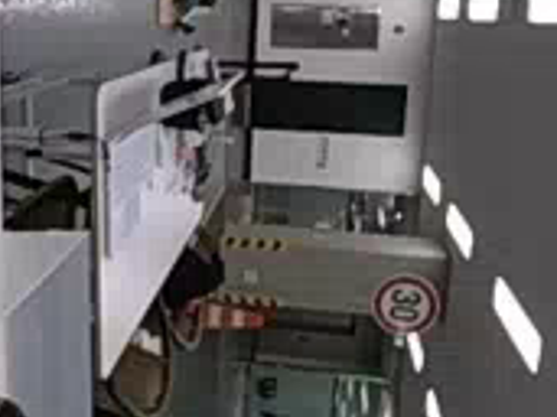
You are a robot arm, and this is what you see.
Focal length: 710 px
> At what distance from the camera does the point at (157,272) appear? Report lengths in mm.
I'd say 1828 millimeters.
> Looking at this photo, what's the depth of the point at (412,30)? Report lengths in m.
About 7.894 meters from the camera.
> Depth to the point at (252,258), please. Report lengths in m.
Depth: 8.374 meters.
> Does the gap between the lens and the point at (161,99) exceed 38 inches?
yes
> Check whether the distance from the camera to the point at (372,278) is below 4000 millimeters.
no
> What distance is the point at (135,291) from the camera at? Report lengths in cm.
Close to 160.5 centimeters.
